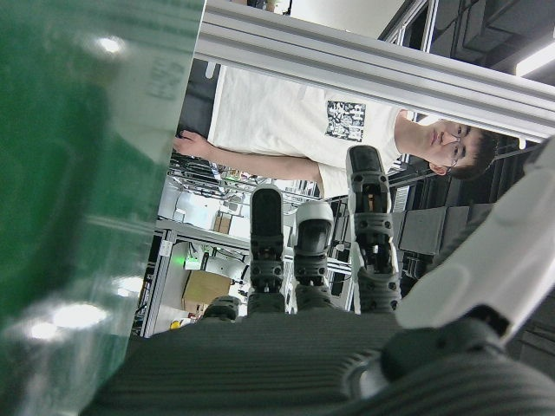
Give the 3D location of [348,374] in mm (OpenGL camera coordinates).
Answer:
(15, -35, -85)

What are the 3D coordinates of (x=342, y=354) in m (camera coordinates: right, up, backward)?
(0.015, -0.033, -0.092)

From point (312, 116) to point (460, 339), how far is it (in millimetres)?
1153

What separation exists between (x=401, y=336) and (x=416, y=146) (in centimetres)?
122.3

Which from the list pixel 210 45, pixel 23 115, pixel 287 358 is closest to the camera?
pixel 23 115

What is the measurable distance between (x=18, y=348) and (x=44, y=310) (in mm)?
11

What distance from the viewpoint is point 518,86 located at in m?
0.451

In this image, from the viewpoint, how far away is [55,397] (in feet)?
0.365

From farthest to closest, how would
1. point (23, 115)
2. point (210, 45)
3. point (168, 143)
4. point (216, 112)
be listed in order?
1. point (216, 112)
2. point (210, 45)
3. point (168, 143)
4. point (23, 115)

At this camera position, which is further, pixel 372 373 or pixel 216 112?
pixel 216 112

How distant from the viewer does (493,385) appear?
0.067 meters

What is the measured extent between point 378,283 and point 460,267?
0.104m

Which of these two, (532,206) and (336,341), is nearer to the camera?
(532,206)

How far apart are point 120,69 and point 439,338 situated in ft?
0.343

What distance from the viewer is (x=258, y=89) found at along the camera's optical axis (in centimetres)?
114.3

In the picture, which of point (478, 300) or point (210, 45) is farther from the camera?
point (210, 45)

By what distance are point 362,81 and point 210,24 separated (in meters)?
0.172

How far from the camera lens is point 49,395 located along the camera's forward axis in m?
0.107

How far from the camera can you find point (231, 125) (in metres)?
1.180

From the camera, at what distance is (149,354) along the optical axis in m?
0.098

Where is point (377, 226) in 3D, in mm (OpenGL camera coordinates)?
(48, -8, -197)

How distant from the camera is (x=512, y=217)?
0.260 ft

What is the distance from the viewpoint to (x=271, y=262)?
211mm
